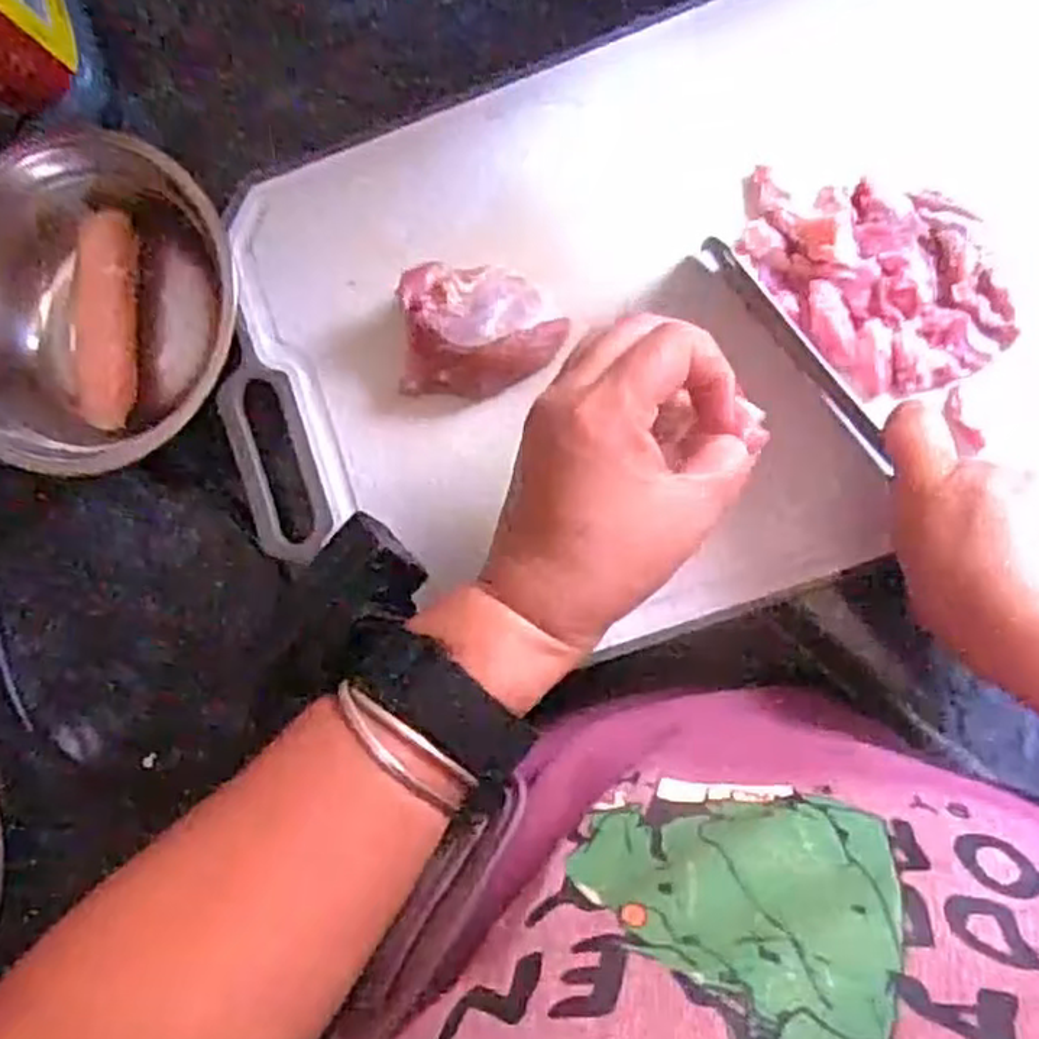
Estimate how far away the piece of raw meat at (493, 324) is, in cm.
39.8
